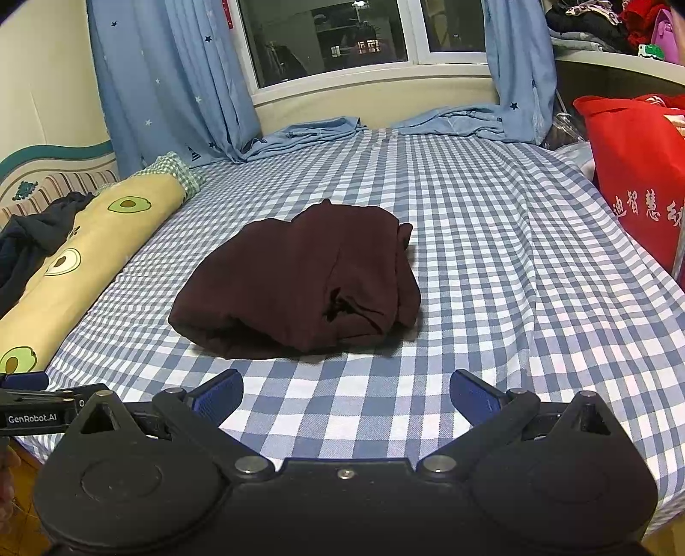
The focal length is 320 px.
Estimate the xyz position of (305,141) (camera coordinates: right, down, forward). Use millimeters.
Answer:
(-180, -666, 1270)

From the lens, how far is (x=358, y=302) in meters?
0.343

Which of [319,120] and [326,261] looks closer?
[326,261]

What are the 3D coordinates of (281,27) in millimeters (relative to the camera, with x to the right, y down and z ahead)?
(-327, -1334, 1150)

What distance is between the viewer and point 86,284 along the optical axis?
0.602 meters

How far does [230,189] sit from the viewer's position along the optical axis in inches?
40.52

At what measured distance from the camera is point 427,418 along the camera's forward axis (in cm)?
29.1

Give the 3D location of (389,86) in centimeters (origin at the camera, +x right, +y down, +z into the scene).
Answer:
(18.8, -93.2, 119.9)

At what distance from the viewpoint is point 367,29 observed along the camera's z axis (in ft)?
3.690

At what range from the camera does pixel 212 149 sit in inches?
54.96

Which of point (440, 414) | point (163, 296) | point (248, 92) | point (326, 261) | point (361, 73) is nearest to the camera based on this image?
point (440, 414)

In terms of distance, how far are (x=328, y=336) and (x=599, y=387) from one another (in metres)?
0.313

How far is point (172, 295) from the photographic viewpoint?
566 millimetres

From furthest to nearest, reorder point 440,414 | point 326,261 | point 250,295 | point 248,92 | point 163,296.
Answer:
point 248,92 → point 163,296 → point 326,261 → point 250,295 → point 440,414

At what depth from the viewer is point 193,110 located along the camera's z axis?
1.237 metres

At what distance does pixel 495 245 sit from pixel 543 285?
0.123 meters

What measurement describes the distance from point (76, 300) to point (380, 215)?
2.351 feet

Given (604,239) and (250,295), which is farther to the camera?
(604,239)

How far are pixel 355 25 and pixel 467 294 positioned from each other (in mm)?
1463

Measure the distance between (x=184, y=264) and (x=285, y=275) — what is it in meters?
0.382

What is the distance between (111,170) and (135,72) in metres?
0.573

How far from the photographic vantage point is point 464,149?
3.015 ft

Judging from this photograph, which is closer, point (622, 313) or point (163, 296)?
point (622, 313)
